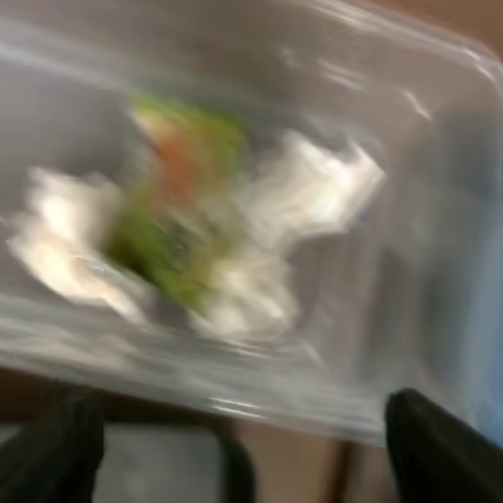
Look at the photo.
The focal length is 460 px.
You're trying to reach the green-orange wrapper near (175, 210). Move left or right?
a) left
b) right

a

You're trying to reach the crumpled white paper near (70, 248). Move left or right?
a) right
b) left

b

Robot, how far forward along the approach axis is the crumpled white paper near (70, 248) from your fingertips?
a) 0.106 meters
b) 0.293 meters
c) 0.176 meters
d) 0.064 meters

a

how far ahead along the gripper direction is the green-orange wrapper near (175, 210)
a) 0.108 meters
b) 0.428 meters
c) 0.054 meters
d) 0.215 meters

a

